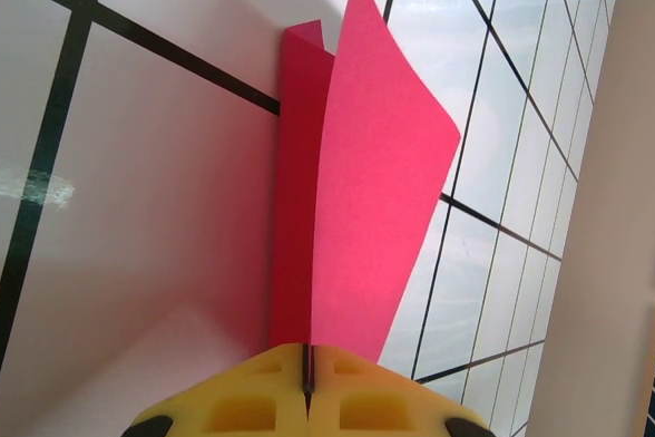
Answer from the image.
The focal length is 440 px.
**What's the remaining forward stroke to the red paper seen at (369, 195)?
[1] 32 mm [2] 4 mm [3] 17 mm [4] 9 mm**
[1] 32 mm

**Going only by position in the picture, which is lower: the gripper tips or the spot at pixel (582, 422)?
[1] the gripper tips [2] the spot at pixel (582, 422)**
[2] the spot at pixel (582, 422)

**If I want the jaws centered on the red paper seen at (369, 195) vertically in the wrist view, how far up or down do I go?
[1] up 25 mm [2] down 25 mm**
[1] up 25 mm

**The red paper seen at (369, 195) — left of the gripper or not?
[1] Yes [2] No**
[2] No

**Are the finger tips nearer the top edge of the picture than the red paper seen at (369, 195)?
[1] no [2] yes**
[1] no

